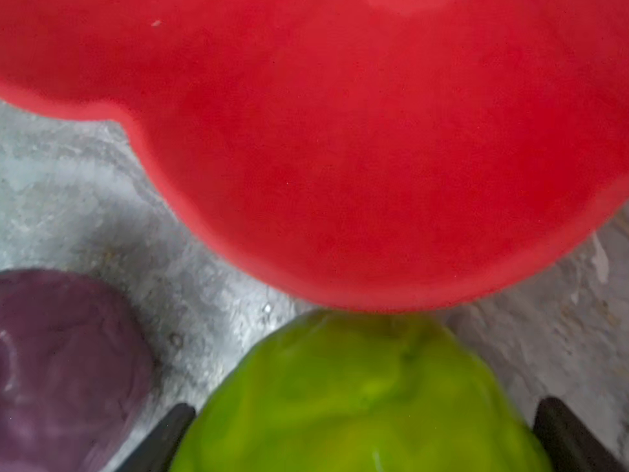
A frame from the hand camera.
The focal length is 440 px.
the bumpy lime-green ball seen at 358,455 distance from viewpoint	2.6 in.
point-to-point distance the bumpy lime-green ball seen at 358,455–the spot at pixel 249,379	0.9 in.
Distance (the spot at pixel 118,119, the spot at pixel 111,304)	2.8 in.
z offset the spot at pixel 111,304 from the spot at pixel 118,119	2.2 in.
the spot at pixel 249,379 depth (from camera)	3.1 in.
